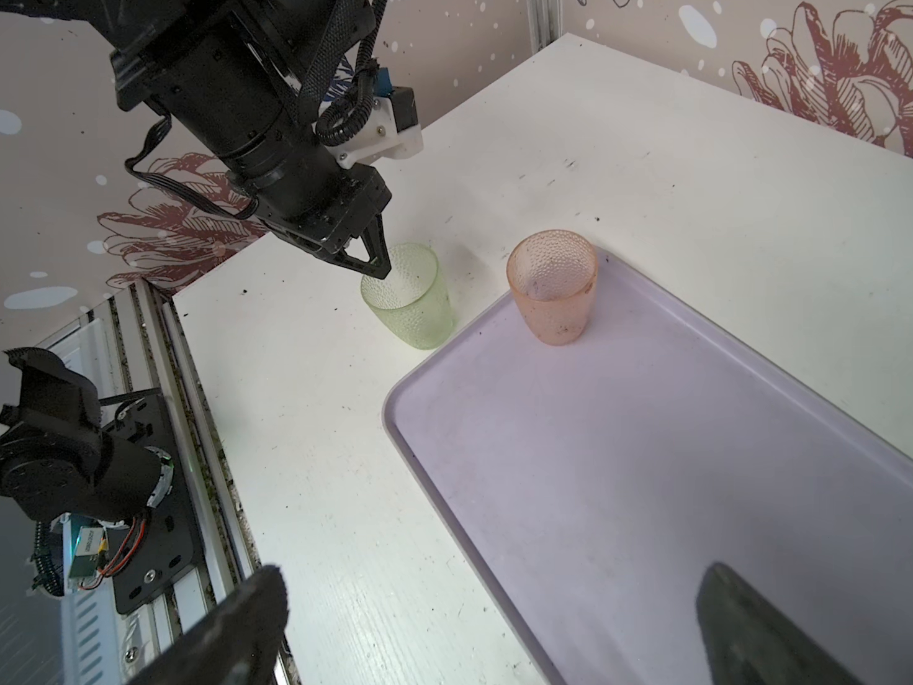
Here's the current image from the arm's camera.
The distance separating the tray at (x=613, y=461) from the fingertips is 256 mm.
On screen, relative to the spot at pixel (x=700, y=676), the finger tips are higher.
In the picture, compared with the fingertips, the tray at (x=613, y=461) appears higher.
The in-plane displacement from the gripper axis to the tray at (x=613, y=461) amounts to 97 mm right and 138 mm down.
